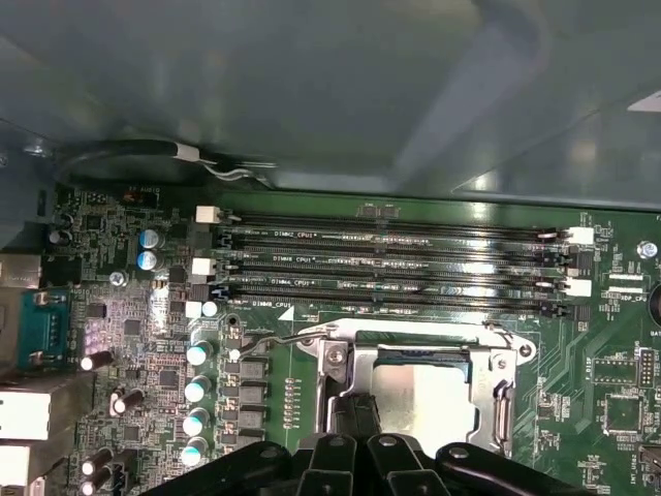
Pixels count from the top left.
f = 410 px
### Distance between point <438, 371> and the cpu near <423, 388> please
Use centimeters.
The distance is about 0.9 centimetres.

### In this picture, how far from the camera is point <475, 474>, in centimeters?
Its depth is about 9.6 centimetres.

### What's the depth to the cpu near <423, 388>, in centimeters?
About 17.1 centimetres.

